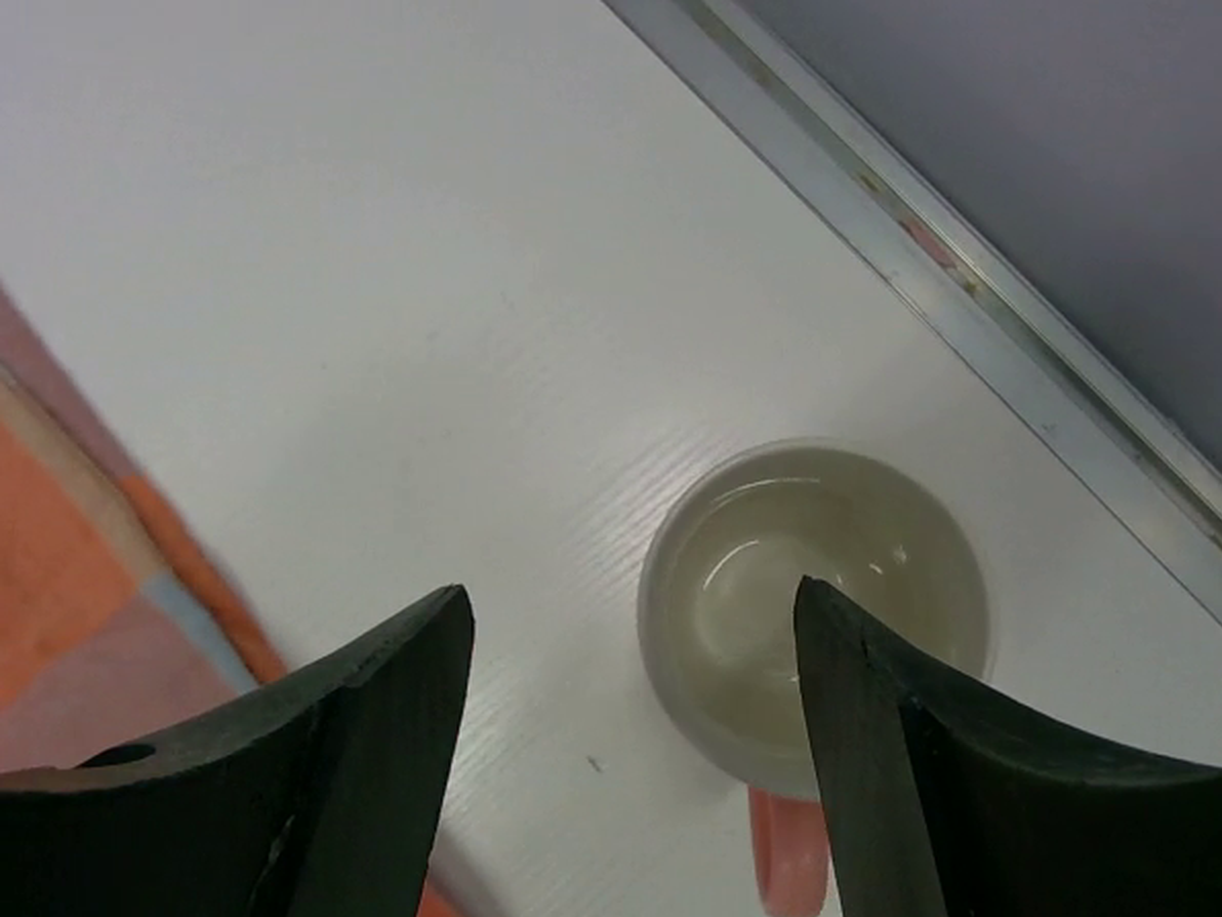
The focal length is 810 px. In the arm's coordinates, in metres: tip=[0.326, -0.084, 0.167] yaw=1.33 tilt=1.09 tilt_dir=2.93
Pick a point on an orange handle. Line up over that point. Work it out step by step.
Orange handle: at (790, 862)
Going straight down, the gripper lands at: (649, 619)
Gap right in the picture ≈ 0.032 m
Gap up in the picture ≈ -0.057 m
Picture right, in the arm's axes = (cos(yaw), sin(yaw)) = (cos(1.33), sin(1.33)) = (0.238, 0.971)
Picture up, in the arm's axes = (-sin(yaw), cos(yaw)) = (-0.971, 0.238)
Move = gap right × picture right + gap up × picture up = 0.032 × (0.238, 0.971) + (-0.057) × (-0.971, 0.238) = (0.063, 0.018) m
New position = tip + move = (0.326, -0.084) + (0.063, 0.018) = (0.389, -0.066) m
Length of the move = √(0.063² + 0.018²) = 0.066 m
Lined up before moving (within 0.02 m)? 0.066 ≥ 0.02, so no
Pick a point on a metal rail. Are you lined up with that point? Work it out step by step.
Metal rail: at (1026, 378)
Going straight down, the gripper lands at: (649, 619)
Gap right in the picture ≈ 0.136 m
Gap up in the picture ≈ 0.094 m
Picture right, in the arm's axes = (cos(yaw), sin(yaw)) = (cos(1.33), sin(1.33)) = (0.238, 0.971)
Picture up, in the arm's axes = (-sin(yaw), cos(yaw)) = (-0.971, 0.238)
Move = gap right × picture right + gap up × picture up = 0.136 × (0.238, 0.971) + 0.094 × (-0.971, 0.238) = (-0.059, 0.154) m
New position = tip + move = (0.326, -0.084) + (-0.059, 0.154) = (0.267, 0.070) m
Length of the move = √((-0.059)² + 0.154²) = 0.165 m
Lined up (within 0.02 m)? 0.165 ≥ 0.02, so no
